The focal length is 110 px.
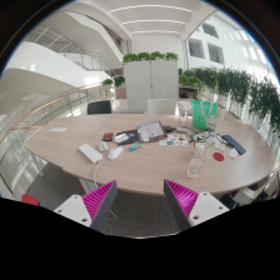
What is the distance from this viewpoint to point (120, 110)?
11.593 feet

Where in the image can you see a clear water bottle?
(195, 164)

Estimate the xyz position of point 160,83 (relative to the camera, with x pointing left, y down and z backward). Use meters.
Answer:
(-0.563, -1.590, -2.764)

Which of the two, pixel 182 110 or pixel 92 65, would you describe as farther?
pixel 92 65

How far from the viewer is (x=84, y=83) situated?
355.9cm

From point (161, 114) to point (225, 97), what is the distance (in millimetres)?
2985

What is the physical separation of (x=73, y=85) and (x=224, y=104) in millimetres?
5326

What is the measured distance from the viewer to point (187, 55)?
5010 millimetres

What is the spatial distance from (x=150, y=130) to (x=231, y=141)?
0.726 meters

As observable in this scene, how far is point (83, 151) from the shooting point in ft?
2.193

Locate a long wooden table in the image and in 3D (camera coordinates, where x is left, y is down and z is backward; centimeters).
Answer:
(75, 148), at (52.3, 7.0, -76.6)

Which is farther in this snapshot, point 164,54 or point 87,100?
point 87,100

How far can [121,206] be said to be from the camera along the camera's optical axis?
121.7 centimetres

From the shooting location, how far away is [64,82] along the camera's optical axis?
8.312 feet

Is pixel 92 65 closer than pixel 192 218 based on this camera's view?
No

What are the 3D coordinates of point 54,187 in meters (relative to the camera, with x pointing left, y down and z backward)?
(1.590, 0.875, -1.362)

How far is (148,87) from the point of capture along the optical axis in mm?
2903

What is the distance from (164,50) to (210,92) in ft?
15.676

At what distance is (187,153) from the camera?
651 millimetres
